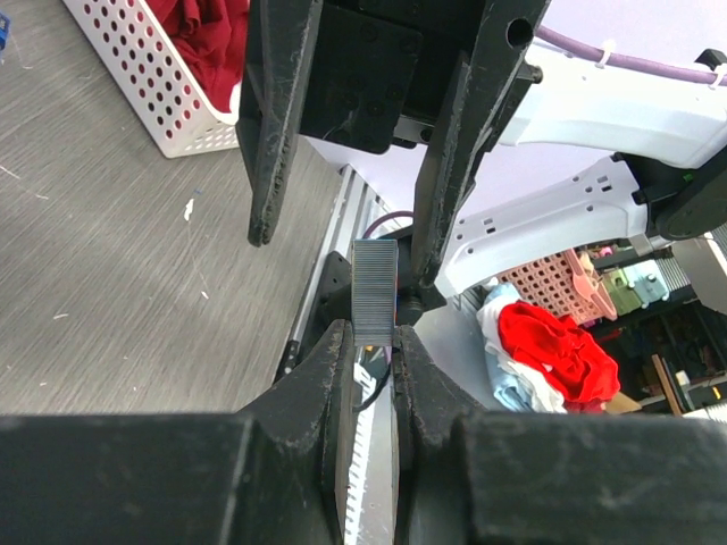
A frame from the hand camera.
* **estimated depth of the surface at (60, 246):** 0.359m.
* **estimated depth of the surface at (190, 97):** 0.440m.
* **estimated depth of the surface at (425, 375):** 0.098m.
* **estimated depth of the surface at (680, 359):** 3.926m.
